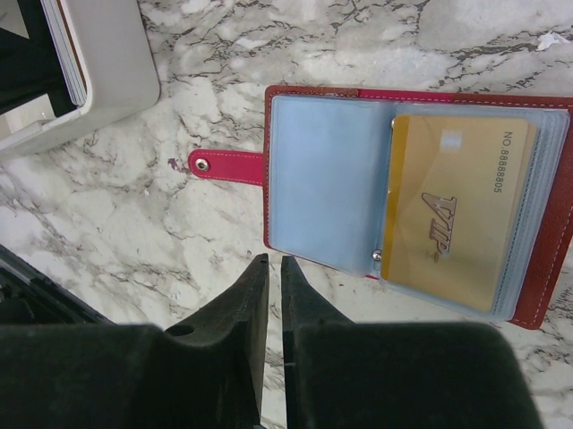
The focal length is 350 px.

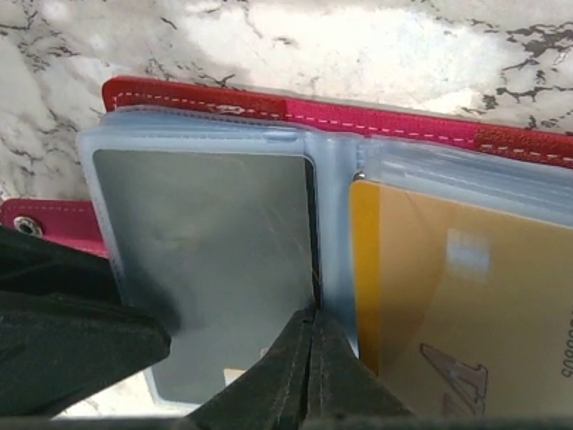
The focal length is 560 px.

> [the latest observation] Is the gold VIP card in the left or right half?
right
